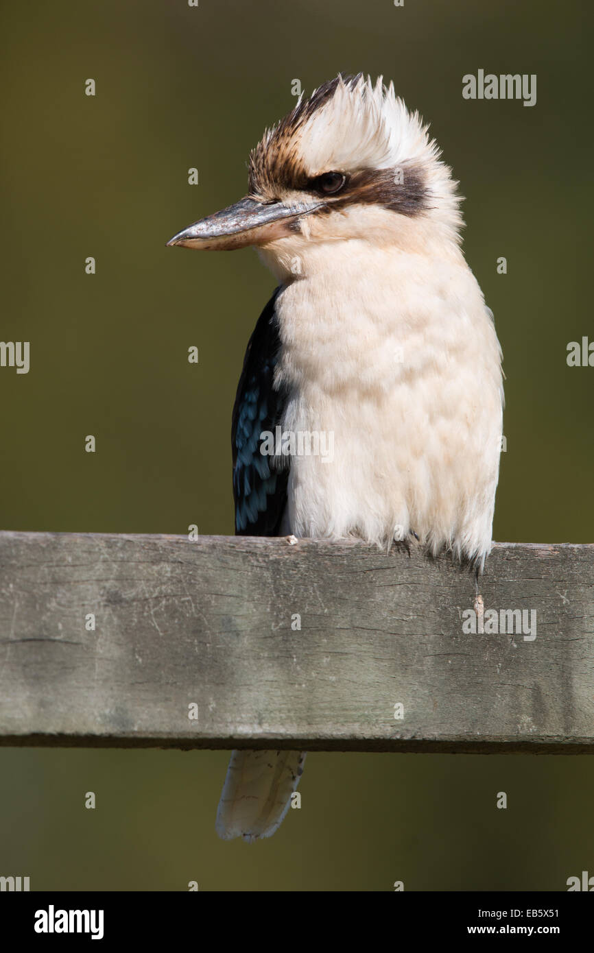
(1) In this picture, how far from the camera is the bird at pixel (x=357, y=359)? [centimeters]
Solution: 84.7 cm
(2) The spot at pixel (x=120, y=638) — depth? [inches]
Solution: 25.8 in
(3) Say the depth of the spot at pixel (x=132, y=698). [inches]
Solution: 25.7 in
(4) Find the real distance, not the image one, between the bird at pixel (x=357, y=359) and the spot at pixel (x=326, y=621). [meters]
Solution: 0.202 m
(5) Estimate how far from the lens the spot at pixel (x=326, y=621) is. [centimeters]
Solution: 67.8 cm
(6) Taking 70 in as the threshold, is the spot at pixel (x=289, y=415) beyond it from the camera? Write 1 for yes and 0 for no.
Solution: 0
